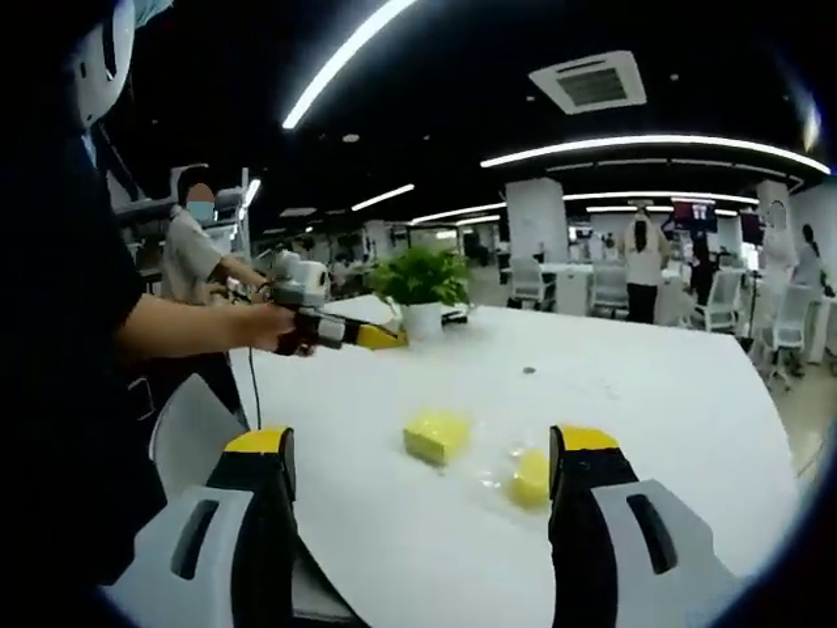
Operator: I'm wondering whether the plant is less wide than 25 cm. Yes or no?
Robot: yes
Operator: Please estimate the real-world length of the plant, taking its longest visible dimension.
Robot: around 34.4 cm
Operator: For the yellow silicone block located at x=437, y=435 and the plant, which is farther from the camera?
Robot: the plant
